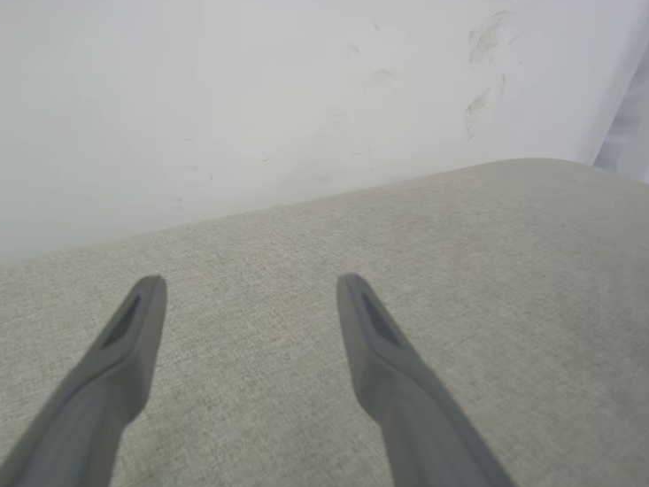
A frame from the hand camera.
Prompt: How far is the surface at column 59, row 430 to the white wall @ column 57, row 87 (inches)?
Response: The surface at column 59, row 430 and the white wall @ column 57, row 87 sit about 14.6 inches from each other.

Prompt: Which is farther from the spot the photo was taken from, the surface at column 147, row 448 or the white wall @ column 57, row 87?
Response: Between the surface at column 147, row 448 and the white wall @ column 57, row 87, the object deeper in the scene is the white wall @ column 57, row 87.

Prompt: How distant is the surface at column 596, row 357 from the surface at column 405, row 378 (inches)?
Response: The estimated distance from the surface at column 596, row 357 to the surface at column 405, row 378 is 6.9 inches.

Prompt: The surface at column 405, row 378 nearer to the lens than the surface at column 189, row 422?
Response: yes

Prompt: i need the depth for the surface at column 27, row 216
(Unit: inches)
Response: From the lens, the surface at column 27, row 216 is about 14.3 inches away.

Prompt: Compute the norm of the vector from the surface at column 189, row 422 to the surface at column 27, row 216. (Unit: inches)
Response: The straight-line distance between the surface at column 189, row 422 and the surface at column 27, row 216 is 12.7 inches.

